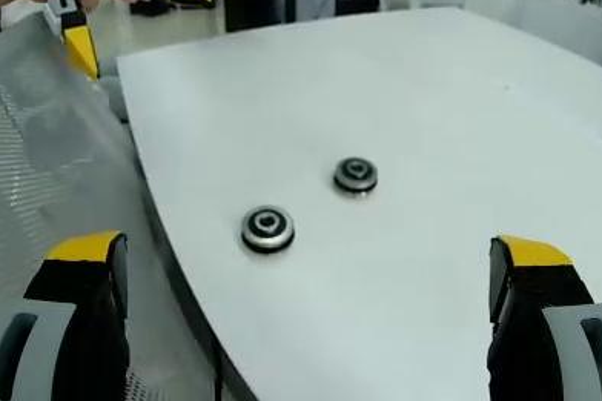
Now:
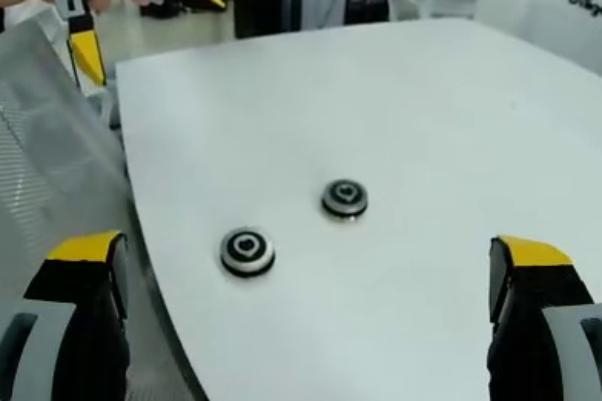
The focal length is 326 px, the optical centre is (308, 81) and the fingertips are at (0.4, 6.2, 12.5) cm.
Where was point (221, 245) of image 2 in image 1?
[242, 222]
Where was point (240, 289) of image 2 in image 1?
[261, 265]
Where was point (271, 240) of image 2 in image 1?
[289, 217]
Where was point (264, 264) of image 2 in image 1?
[284, 240]
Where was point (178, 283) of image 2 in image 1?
[200, 261]
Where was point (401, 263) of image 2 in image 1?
[412, 235]
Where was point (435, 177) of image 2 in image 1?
[438, 155]
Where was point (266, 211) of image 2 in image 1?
[280, 190]
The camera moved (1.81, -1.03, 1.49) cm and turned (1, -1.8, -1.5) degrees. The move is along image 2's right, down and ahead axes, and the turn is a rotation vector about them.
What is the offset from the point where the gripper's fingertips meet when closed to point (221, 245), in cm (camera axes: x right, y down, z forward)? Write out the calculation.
Match in image 1: (242, 222)
Lens distortion: too large to triangulate
Depth by eye: about 22.2 cm
Right of the camera: about -6.7 cm
Down from the camera: about 12.6 cm
Offset = (right, down, depth) - fingertips = (-6.7, 12.6, 22.2) - (0.4, 6.2, 12.5) = (-7.1, 6.4, 9.7) cm
If I closed now, would that point be between the fingertips? no
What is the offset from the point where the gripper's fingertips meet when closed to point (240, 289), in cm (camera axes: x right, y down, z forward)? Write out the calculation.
Match in image 1: (261, 265)
Lens distortion: too large to triangulate
Depth by eye: about 20.4 cm
Right of the camera: about -5.1 cm
Down from the camera: about 15.5 cm
Offset = (right, down, depth) - fingertips = (-5.1, 15.5, 20.4) - (0.4, 6.2, 12.5) = (-5.5, 9.3, 7.9) cm
If I closed now, would that point be between the fingertips? no
